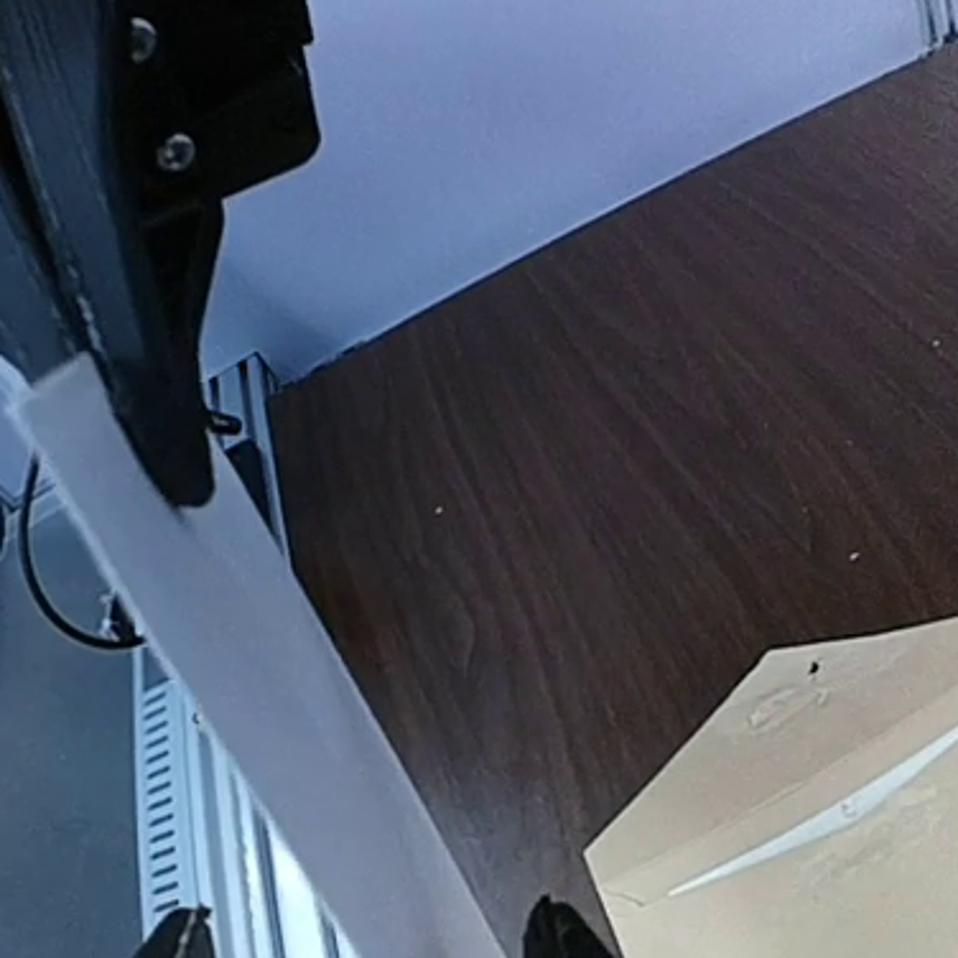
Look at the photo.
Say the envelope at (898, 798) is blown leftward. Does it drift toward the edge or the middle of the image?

the middle

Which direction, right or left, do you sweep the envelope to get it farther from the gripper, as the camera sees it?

right

